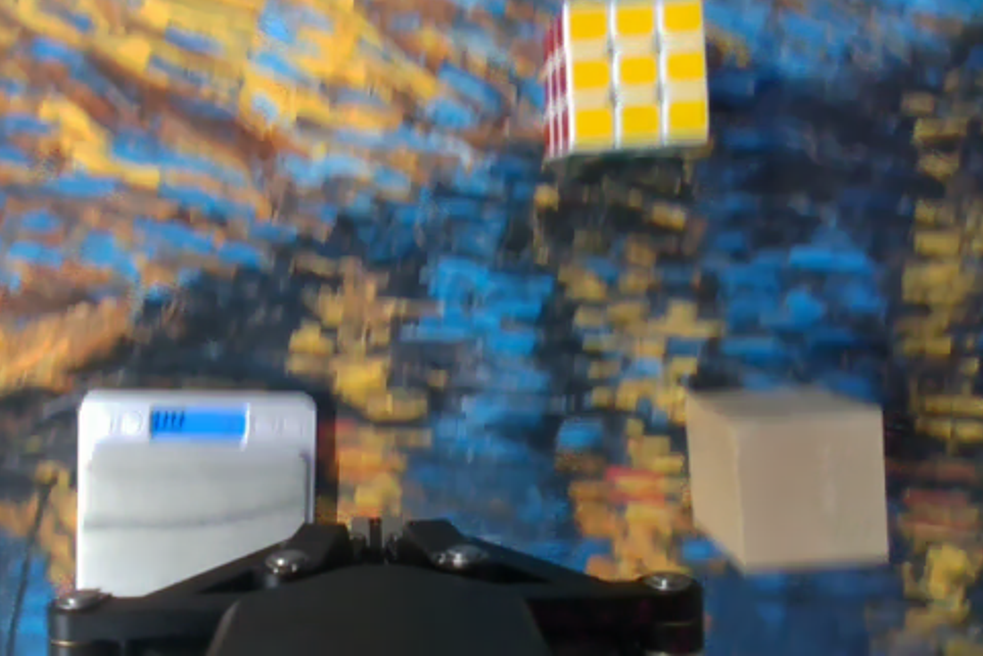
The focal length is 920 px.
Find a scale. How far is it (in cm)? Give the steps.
Position in the image: (193, 454)
Edges: (78, 493), (313, 493)
Size in pixels = 313 − 78 = 235 px
Real size ≈ 10.4 cm
Depth = focal length × real size / size in pixels = 920 × 10.4 / 235 = 40.7 cm
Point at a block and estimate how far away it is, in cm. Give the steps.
Position in the image: (787, 454)
Edges: (692, 484), (883, 474)
Size in pixels = √((883 − 692)² + (484 − 474)²) = 191 px
Real size ≈ 7.8 cm
Depth = focal length × real size / size in pixels = 920 × 7.8 / 191 = 37.6 cm
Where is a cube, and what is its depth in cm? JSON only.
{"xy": [624, 76], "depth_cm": 36.5}
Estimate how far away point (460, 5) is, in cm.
41.7
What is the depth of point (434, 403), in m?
0.424
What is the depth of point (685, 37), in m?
0.364
